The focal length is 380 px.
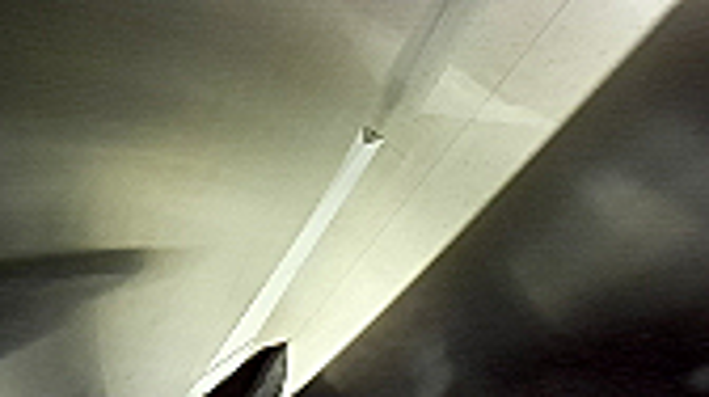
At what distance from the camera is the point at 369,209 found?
0.84m

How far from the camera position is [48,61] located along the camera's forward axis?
9.2 cm

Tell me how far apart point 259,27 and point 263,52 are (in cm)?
1.1

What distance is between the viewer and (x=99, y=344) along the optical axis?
0.21 m

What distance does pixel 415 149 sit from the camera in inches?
31.72

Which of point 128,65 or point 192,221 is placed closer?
point 128,65

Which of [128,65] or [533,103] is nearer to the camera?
[128,65]

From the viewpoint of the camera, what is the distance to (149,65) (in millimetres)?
113

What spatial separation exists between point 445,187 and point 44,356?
29.89 inches

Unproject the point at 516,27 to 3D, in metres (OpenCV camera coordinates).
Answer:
(0.295, -0.311, 0.691)

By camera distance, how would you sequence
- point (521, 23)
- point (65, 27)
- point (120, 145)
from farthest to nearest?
point (521, 23), point (120, 145), point (65, 27)

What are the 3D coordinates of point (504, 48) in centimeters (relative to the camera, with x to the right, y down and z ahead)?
(28.1, -28.1, 71.2)

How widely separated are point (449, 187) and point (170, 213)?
2.409 ft

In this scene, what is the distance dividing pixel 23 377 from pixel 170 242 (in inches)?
3.49

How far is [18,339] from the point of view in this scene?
153 millimetres

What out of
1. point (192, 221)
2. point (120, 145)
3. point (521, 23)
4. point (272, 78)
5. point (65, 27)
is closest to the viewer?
point (65, 27)

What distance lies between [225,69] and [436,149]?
0.71 m

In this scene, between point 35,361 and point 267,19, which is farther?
point 35,361

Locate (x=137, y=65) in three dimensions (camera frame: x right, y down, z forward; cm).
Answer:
(-6.3, -3.9, 11.0)

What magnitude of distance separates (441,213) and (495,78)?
31.0cm

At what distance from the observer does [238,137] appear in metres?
0.17

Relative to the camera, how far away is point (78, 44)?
0.09m

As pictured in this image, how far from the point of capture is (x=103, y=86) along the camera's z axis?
0.352ft
